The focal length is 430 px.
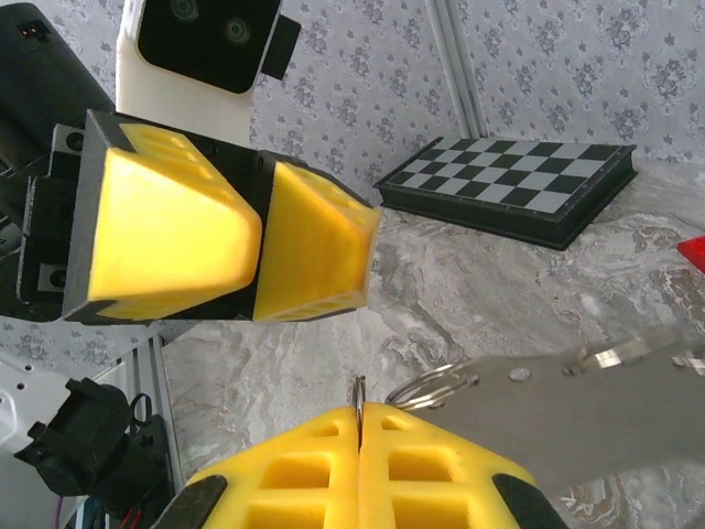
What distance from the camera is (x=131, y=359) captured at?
0.709 metres

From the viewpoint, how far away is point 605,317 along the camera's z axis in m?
0.418

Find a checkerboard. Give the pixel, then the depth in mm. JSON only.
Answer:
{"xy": [518, 181], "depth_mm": 594}

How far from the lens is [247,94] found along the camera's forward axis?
165mm

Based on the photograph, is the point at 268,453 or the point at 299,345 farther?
the point at 299,345

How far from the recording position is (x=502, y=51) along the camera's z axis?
733 millimetres

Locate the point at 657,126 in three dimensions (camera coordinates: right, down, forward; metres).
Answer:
(0.412, -0.189, 0.579)

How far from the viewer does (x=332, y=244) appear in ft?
0.393

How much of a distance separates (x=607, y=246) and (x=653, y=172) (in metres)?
0.161

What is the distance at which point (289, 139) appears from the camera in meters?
0.736

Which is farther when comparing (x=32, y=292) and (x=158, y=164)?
(x=32, y=292)

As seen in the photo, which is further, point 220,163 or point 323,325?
point 323,325

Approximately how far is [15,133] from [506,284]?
1.530 ft

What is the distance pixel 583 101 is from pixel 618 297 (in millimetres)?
371

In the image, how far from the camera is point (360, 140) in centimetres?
79.8

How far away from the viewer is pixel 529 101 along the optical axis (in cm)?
74.6

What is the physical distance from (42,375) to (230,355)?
249mm

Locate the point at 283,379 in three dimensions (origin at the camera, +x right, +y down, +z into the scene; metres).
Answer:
(-0.087, 0.142, 0.532)
